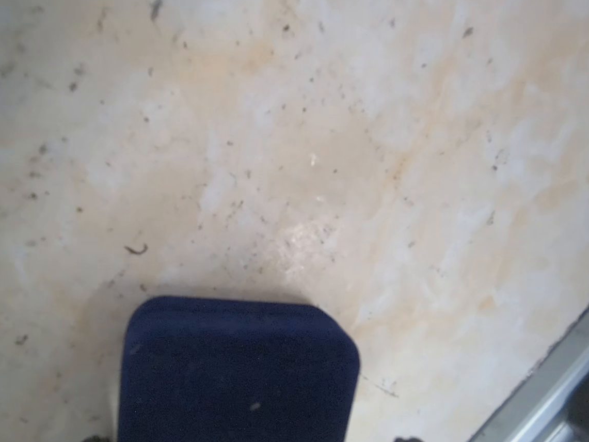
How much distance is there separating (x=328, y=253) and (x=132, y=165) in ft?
0.19

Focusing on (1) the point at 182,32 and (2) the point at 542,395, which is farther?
(2) the point at 542,395

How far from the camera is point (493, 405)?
0.14 m

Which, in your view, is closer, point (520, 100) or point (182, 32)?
point (182, 32)

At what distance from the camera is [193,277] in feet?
0.28

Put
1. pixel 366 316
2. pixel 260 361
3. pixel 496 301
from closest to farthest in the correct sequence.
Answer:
pixel 260 361, pixel 366 316, pixel 496 301

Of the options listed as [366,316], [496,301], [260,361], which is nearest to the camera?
[260,361]

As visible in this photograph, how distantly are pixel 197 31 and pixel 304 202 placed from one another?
0.05 metres

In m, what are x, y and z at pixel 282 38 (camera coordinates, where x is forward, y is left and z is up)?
(0.087, 0.004, 0.040)

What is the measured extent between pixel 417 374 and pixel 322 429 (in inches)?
2.17

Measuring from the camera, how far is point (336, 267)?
0.10 meters

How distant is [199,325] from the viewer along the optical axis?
69mm

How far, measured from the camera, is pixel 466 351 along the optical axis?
0.13m

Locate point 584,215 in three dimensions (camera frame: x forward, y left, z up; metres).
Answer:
(0.139, -0.099, 0.001)

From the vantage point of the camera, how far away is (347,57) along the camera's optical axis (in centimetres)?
9.4

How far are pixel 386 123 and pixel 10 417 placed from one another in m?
0.12

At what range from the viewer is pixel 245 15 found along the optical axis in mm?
82

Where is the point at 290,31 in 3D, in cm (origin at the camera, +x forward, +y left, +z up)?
(8.7, 0.2, 4.2)

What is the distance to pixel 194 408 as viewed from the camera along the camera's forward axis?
6.7cm

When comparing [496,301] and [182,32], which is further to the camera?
[496,301]

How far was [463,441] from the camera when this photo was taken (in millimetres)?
137

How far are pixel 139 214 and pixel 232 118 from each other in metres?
0.03

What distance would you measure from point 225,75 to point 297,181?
30 mm
